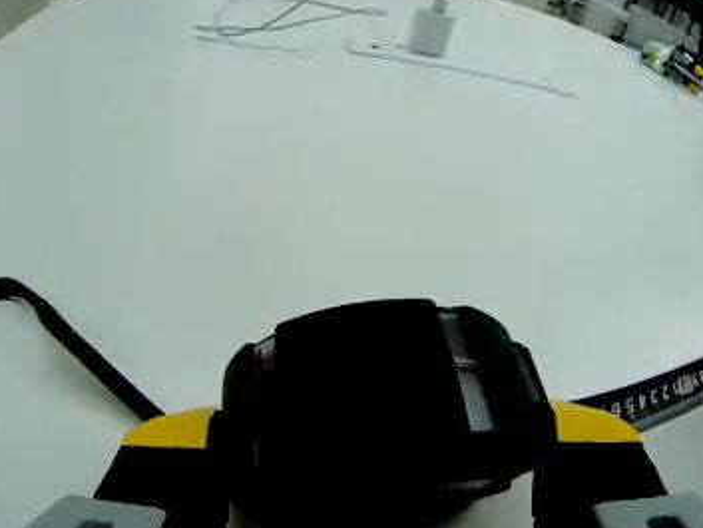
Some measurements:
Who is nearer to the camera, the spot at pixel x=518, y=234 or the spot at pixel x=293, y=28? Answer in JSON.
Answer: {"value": "spot at pixel x=518, y=234"}
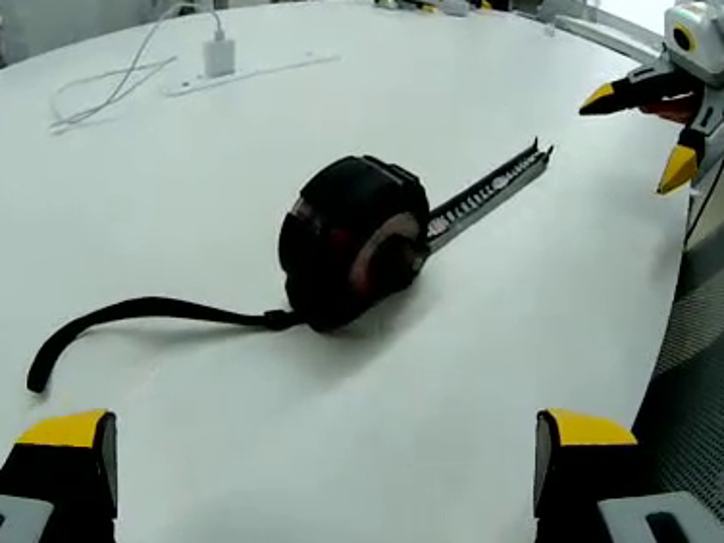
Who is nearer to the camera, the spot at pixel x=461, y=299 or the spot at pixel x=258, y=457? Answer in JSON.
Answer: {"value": "spot at pixel x=258, y=457"}
